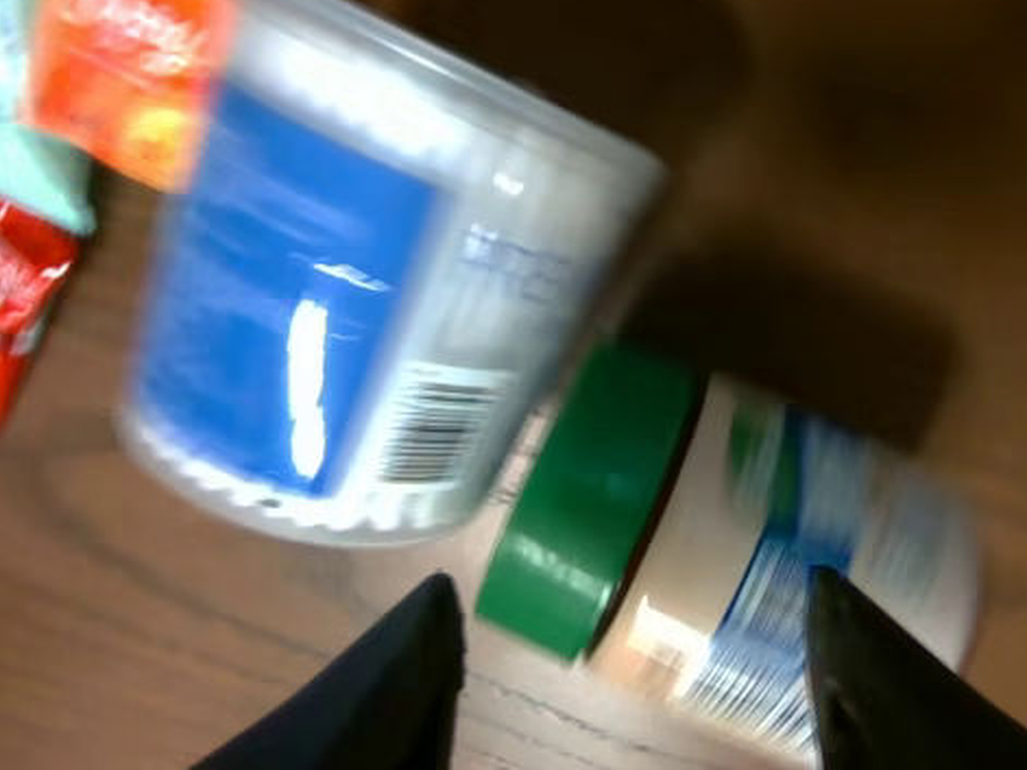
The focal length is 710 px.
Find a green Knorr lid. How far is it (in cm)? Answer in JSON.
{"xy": [568, 544], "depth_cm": 11.8}
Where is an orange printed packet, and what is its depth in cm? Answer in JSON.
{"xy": [131, 38], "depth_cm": 14.6}
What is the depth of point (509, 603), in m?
0.12
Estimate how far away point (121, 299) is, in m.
0.19
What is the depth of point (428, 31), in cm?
16.6
